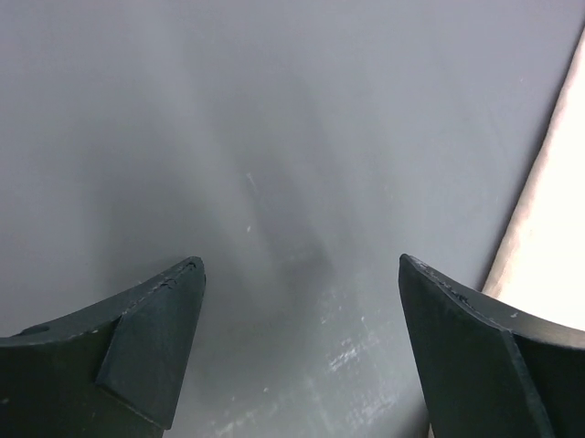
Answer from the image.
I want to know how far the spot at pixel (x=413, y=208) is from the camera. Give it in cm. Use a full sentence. In camera coordinates, the spot at pixel (x=413, y=208) has a depth of 20.1 centimetres.
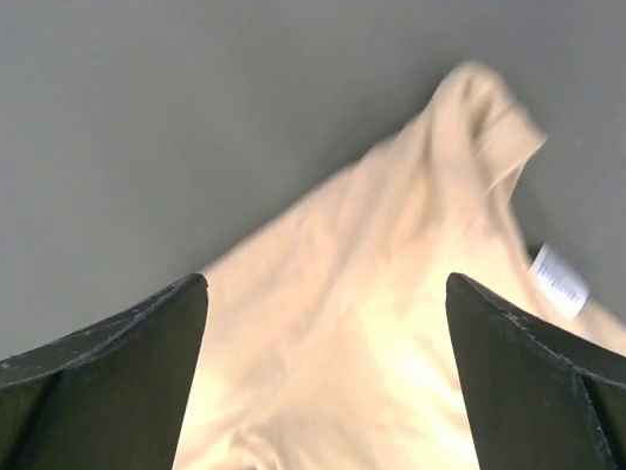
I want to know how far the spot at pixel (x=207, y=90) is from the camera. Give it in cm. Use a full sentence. In camera coordinates, the spot at pixel (x=207, y=90) has a depth of 28.1 centimetres.
